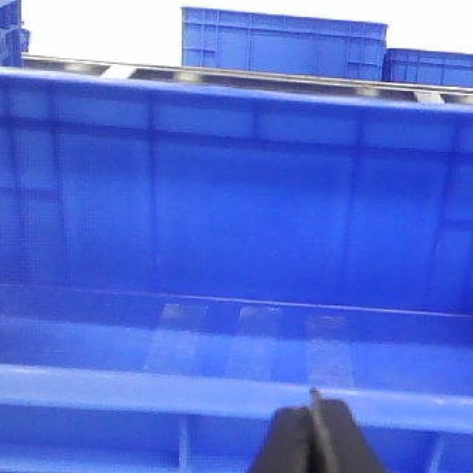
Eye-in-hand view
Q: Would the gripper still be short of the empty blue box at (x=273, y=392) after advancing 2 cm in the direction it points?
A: yep
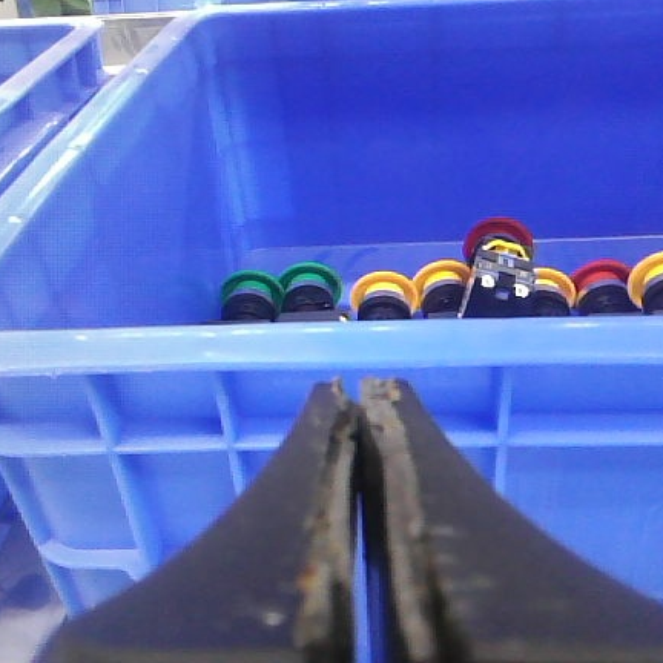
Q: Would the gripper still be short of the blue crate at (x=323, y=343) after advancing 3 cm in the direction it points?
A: yep
